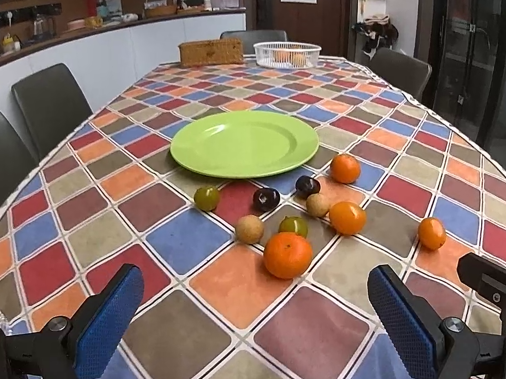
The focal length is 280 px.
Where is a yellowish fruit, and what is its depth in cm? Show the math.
Pixel: (249, 228)
Endpoints: (235, 229), (263, 229)
Apparent size = 263 - 235 = 28 px
True size ≈ 2.7 cm
Depth = focal length · true size / apparent size = 280 · 2.7 / 28 = 27.0 cm
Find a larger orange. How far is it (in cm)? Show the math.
Pixel: (287, 252)
Endpoints: (265, 246), (309, 264)
Apparent size = √((309 - 265)² + (264 - 246)²) = 48 px
True size ≈ 3.9 cm
Depth = focal length · true size / apparent size = 280 · 3.9 / 48 = 22.8 cm
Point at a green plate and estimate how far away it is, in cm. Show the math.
Pixel: (247, 143)
Endpoints: (171, 144), (318, 144)
Apparent size = 318 - 171 = 147 px
True size ≈ 21.6 cm
Depth = focal length · true size / apparent size = 280 · 21.6 / 147 = 41.1 cm
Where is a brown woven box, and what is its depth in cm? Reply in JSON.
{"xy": [214, 51], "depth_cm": 98.8}
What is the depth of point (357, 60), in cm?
217.6
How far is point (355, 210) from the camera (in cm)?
26.1
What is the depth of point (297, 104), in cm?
59.3
